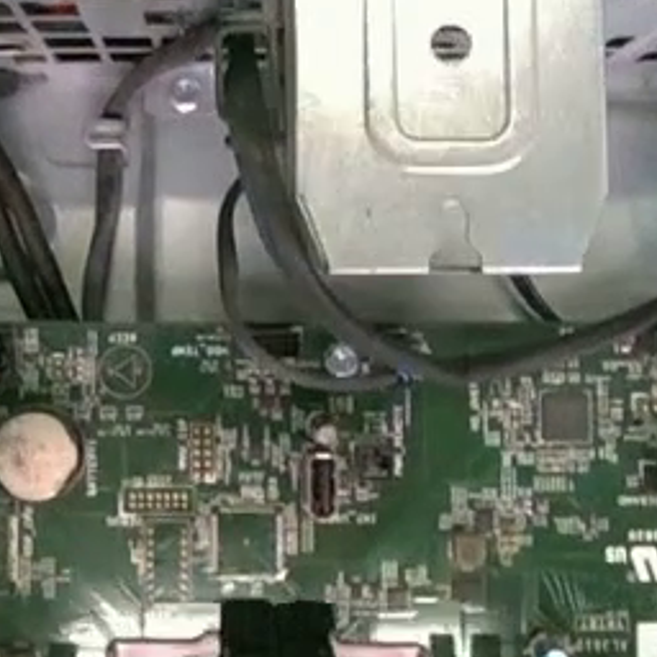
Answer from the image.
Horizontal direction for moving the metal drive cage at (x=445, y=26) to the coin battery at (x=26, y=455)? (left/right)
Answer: left
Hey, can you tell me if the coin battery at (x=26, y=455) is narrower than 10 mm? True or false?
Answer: false
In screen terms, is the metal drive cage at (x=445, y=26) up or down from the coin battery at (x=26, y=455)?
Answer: up
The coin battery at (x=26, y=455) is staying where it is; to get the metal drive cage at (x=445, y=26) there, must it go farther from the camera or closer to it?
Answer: farther
